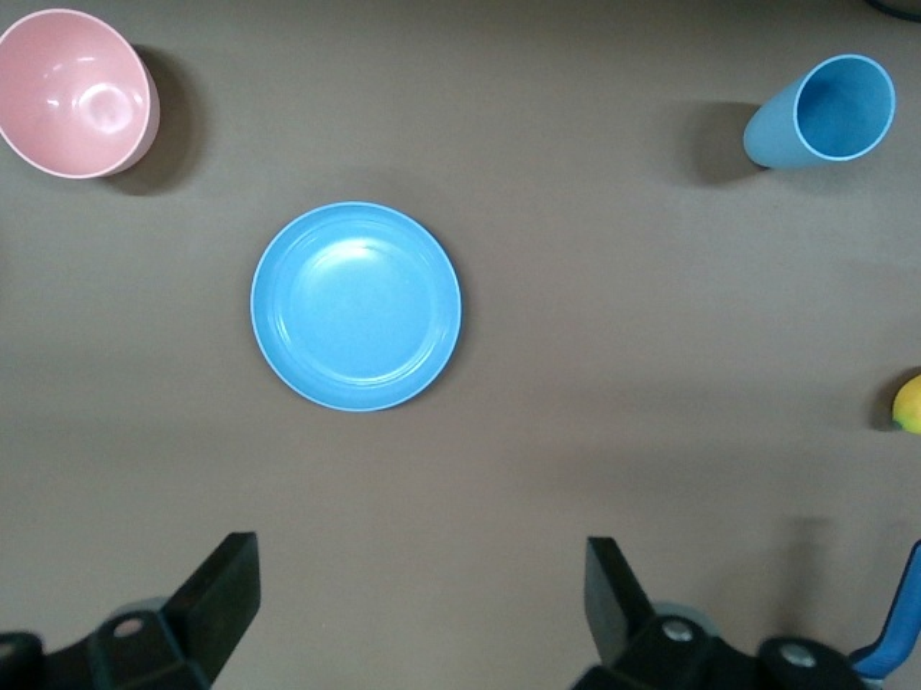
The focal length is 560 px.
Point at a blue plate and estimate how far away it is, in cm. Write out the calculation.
Location: (356, 291)
Edges: (251, 306), (459, 306)
Size in the image = 459 - 251 = 208 px
True size ≈ 19.7 cm
Depth = focal length × true size / size in the image = 560 × 19.7 / 208 = 53.0 cm
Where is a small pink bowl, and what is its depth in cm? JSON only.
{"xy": [78, 92], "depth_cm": 50.2}
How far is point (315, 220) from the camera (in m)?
0.520
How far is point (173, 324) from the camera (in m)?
0.547
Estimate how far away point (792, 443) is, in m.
0.569
